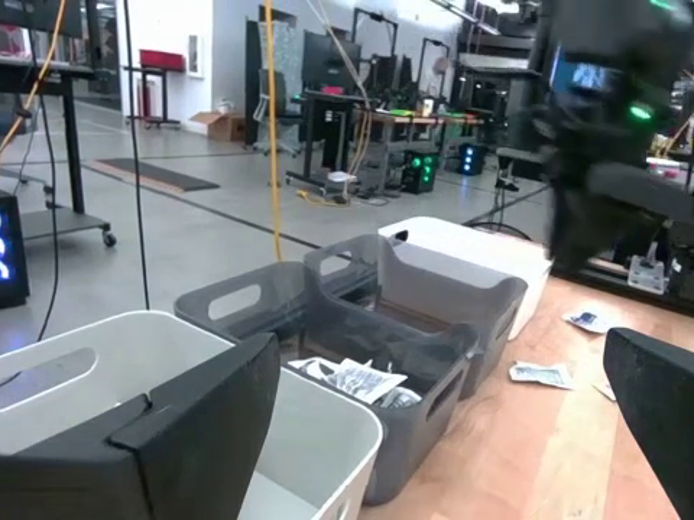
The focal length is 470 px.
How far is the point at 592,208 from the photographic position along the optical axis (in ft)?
1.051

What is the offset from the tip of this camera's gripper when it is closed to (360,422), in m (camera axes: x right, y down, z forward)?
(-0.014, 0.062, 0.129)

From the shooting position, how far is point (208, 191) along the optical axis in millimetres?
3729

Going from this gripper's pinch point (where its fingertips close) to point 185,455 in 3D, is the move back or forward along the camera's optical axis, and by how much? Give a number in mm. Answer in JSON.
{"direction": "back", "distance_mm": 36}

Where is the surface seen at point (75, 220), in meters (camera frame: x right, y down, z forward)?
(-1.397, -0.206, 2.576)

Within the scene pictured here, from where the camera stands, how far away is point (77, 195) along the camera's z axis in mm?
2720

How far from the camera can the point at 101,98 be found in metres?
5.235

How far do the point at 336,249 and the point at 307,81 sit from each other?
394.7 cm

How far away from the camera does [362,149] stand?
162.22 inches

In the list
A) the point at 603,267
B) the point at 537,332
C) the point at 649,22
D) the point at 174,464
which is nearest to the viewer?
the point at 174,464

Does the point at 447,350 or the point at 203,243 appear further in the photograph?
the point at 203,243

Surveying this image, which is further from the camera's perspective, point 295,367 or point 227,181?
point 227,181

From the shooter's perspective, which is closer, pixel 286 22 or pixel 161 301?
pixel 161 301

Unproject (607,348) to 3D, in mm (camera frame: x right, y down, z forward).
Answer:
(60, 20, 101)

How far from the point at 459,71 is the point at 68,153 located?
329.8cm

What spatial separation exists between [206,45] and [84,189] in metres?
2.460

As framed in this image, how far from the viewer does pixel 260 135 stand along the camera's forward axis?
5301 millimetres

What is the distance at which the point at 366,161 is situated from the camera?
4232mm

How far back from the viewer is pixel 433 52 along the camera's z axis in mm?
4332

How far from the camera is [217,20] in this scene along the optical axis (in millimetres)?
5082

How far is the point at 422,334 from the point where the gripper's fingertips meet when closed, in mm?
262

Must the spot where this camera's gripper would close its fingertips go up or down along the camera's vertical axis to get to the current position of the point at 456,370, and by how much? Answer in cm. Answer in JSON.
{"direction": "down", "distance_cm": 5.1}

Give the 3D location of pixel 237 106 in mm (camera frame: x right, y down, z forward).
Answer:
(-1188, -1702, 5334)

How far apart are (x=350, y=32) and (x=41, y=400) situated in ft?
15.663

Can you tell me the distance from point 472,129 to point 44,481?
16.192ft

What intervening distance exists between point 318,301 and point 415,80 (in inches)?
165.13

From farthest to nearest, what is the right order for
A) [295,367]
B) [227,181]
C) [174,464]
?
[227,181], [295,367], [174,464]
